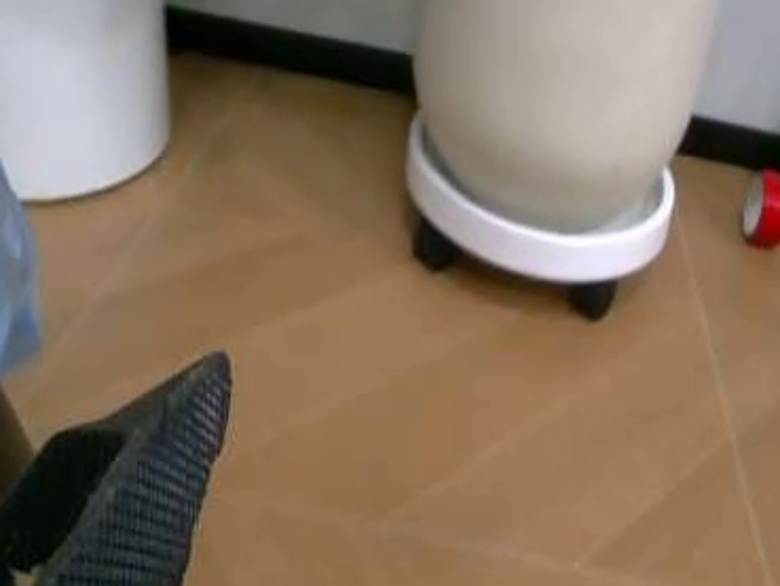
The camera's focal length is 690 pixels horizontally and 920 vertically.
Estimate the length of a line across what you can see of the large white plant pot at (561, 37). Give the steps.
True span ≈ 36.2 cm
Edge pixels: (420, 31), (709, 44)
Span in pixels = √((709 − 420)² + (44 − 31)²) = 289 px
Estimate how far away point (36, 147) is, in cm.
95.6
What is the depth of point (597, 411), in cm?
88.1
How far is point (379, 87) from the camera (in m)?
1.394
